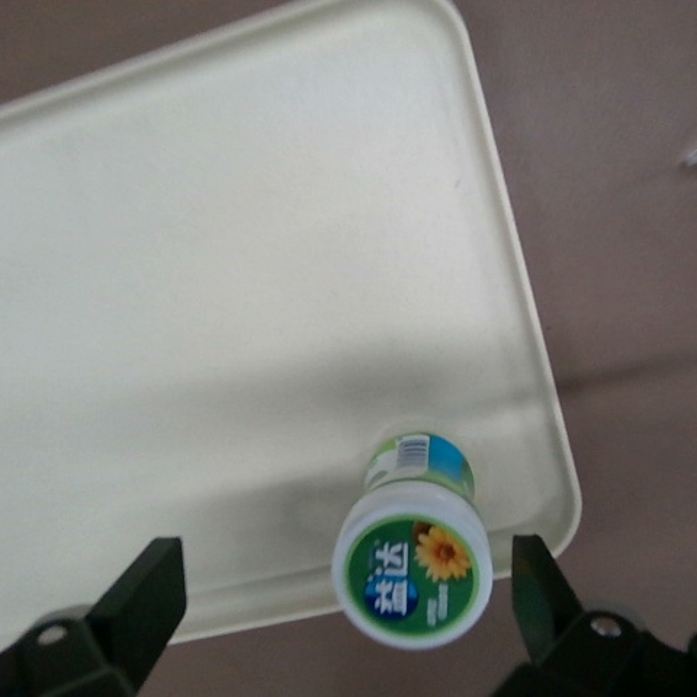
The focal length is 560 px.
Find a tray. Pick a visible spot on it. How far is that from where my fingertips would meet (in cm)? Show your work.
Where the fingertips would meet: at (353, 541), depth ≈ 15.5 cm
Tray: at (218, 262), depth ≈ 26.2 cm
Ahead = object depth - fingertip depth = 26.2 - 15.5 = 10.7 cm
Right of the fingertips ≈ -7.0 cm
Down from the fingertips ≈ -9.4 cm
Total distance = √(ahead² + right² + down²) = √(10.7² + (-7.0)² + (-9.4)²) = 15.9 cm
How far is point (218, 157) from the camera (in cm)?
25.5
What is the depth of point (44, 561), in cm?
29.5
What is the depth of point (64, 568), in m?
0.294
